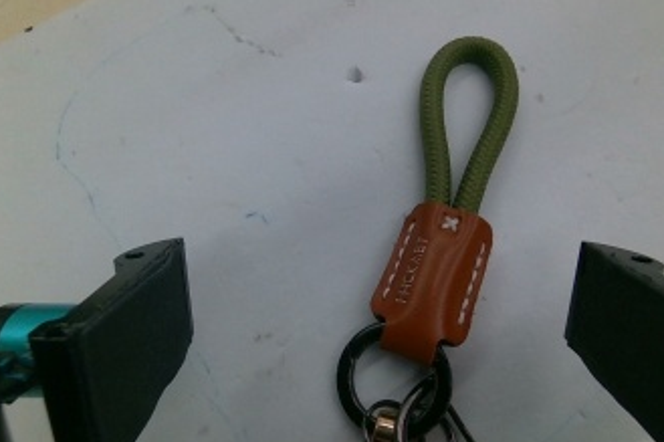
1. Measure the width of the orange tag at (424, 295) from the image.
0.9 inches
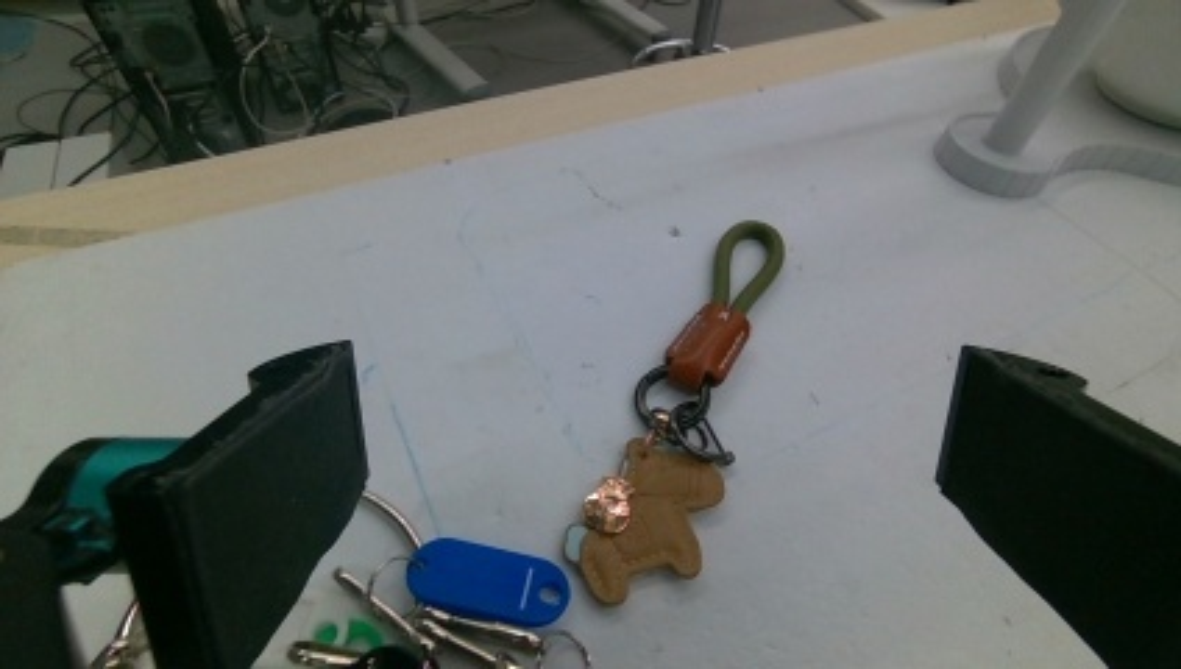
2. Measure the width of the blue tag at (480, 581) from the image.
0.7 inches
